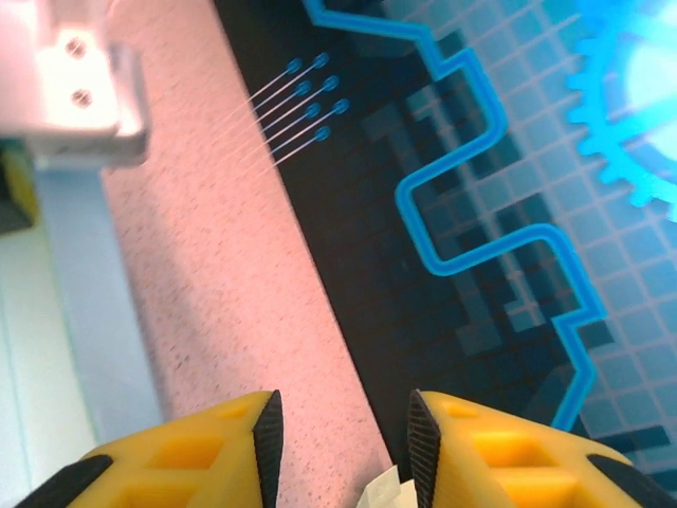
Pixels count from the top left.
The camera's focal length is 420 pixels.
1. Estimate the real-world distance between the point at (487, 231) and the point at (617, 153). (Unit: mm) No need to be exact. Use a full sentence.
The point at (617, 153) lies at a distance from the point at (487, 231) of about 149 millimetres.
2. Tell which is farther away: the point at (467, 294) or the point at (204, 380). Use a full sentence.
Of the pair the point at (467, 294) and the point at (204, 380), the one farther out is the point at (467, 294).
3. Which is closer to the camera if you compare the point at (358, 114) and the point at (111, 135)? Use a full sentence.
In the comparison between the point at (358, 114) and the point at (111, 135), the closer to the camera is the point at (111, 135).
